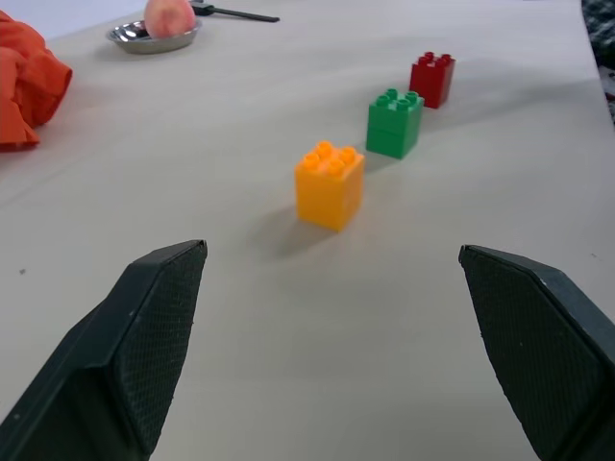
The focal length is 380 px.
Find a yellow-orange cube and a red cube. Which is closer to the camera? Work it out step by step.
Yellow-orange cube: at (330, 173), depth ≈ 21.2 cm
Red cube: at (432, 72), depth ≈ 34.3 cm
Comparison: 21.2 < 34.3
Answer: yellow-orange cube
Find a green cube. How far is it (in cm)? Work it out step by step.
Location: (394, 125)
Edges: (368, 119), (419, 127)
Apparent size = √((419 − 368)² + (127 − 119)²) = 52 px
True size ≈ 4.0 cm
Distance = focal length × true size / apparent size = 380 × 4.0 / 52 = 29.2 cm
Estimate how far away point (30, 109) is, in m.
0.349
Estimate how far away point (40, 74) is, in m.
0.347
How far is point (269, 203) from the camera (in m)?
0.246
